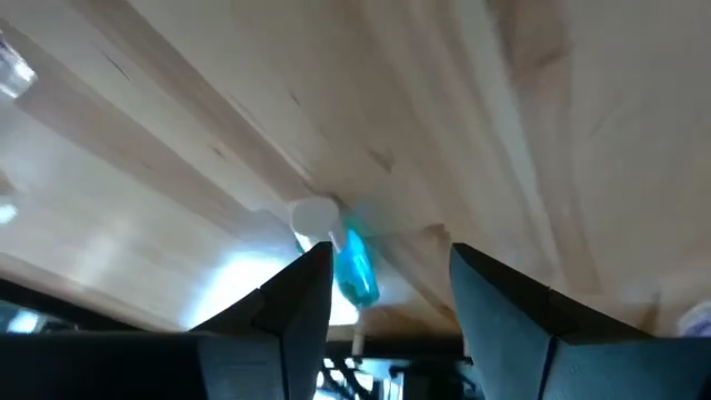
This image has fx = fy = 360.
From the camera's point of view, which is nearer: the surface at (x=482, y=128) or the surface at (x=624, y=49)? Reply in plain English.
Depth-wise, of the surface at (x=482, y=128) and the surface at (x=624, y=49), the nearer is the surface at (x=624, y=49).
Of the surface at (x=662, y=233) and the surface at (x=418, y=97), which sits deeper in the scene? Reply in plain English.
Checking the surface at (x=662, y=233) against the surface at (x=418, y=97), the farther from the camera turns out to be the surface at (x=662, y=233).
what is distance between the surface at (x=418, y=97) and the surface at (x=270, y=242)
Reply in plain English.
The Euclidean distance from the surface at (x=418, y=97) to the surface at (x=270, y=242) measures 13.6 cm.
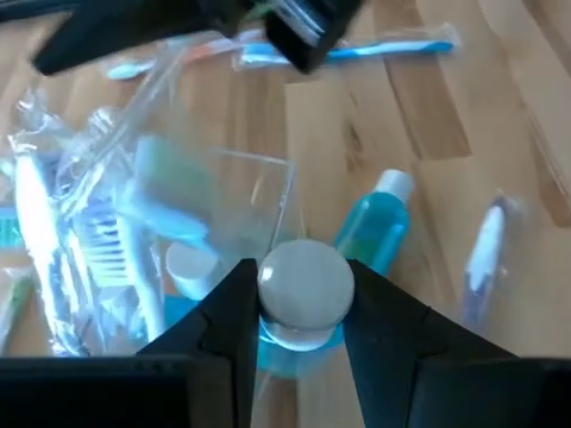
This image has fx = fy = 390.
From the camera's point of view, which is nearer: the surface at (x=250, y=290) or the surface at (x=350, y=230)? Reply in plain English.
Depth-wise, of the surface at (x=250, y=290) and the surface at (x=350, y=230), the nearer is the surface at (x=250, y=290).
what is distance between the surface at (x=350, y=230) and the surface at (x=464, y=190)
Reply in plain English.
The Euclidean distance from the surface at (x=350, y=230) to the surface at (x=464, y=190) measures 8.9 cm.
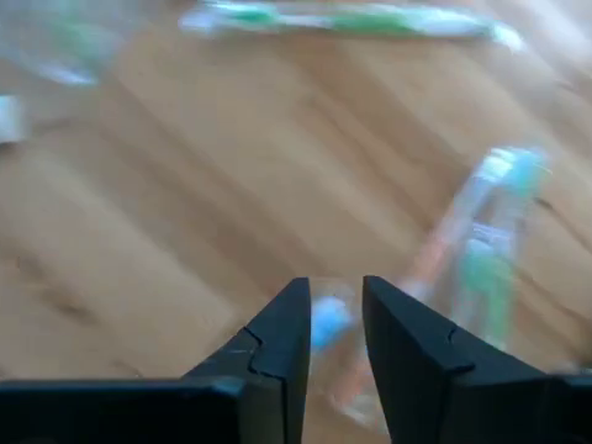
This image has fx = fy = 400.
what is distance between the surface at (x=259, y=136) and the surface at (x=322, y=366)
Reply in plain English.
The Euclidean distance from the surface at (x=259, y=136) to the surface at (x=322, y=366) measures 12.6 cm.
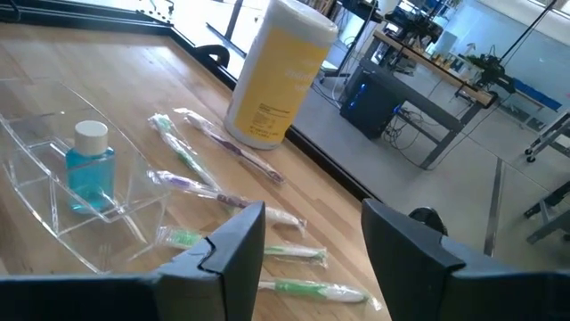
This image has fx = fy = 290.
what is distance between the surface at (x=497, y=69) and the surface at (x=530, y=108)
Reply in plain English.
The Euclidean distance from the surface at (x=497, y=69) to the surface at (x=530, y=108) measures 123.1 cm.
